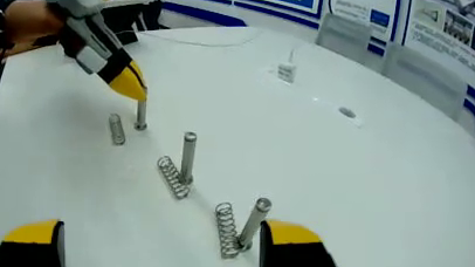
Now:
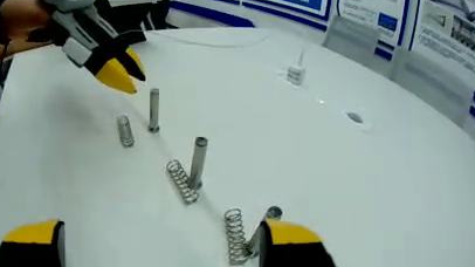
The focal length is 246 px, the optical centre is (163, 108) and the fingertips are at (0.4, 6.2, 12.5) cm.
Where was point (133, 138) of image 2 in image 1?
[124, 136]
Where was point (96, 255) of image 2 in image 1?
[90, 251]
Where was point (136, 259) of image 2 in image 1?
[129, 254]
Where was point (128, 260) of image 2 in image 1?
[121, 255]
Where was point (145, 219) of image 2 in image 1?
[137, 214]
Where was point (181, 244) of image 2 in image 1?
[173, 238]
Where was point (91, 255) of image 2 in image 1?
[86, 252]
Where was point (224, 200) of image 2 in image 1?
[214, 195]
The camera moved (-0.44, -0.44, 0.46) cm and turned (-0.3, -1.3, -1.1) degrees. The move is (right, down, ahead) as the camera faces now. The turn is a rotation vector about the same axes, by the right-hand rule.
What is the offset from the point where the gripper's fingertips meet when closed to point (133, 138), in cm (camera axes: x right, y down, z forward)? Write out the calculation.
Match in image 1: (124, 136)
Lens distortion: small
With the camera's turn undone = (124, 136) rotated by (0.3, 1.3, 1.1) degrees = (129, 134)
Shift in x = 129 - 133 = -4 px, too small to triangulate
Estimated depth ≈ 30.7 cm
Right of the camera = (x - centre x) · depth / focal length = (133 - 163) · 30.7 / 246 = -3.7 cm
Down from the camera = (y - centre y) · depth / focal length = (138 - 108) · 30.7 / 246 = 3.7 cm
From the fingertips = (right, down, depth) - fingertips = (-3.7, 3.7, 30.7) - (0.4, 6.2, 12.5) = (-4.1, -2.5, 18.2) cm
Would closing now pinch that exact spot? no
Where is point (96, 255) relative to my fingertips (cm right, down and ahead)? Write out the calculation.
Match in image 1: (90, 251)
Lens distortion: too large to triangulate
Estimated depth ≈ 16.7 cm
Right of the camera ≈ -5.4 cm
Down from the camera ≈ 11.8 cm
From the fingertips = (right, down, depth) - fingertips = (-5.4, 11.8, 16.7) - (0.4, 6.2, 12.5) = (-5.8, 5.6, 4.2) cm
Would closing now pinch that exact spot? no
